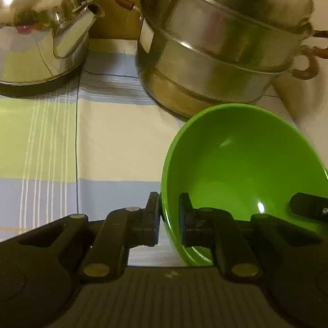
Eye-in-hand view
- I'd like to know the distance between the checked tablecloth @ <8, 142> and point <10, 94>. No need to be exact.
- about 10 cm
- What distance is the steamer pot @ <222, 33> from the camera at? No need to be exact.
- about 29 cm
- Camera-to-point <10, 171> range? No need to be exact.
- about 31 cm
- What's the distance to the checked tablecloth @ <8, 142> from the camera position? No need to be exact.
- about 33 cm
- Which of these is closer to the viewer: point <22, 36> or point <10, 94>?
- point <22, 36>
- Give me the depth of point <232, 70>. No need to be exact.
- about 33 cm
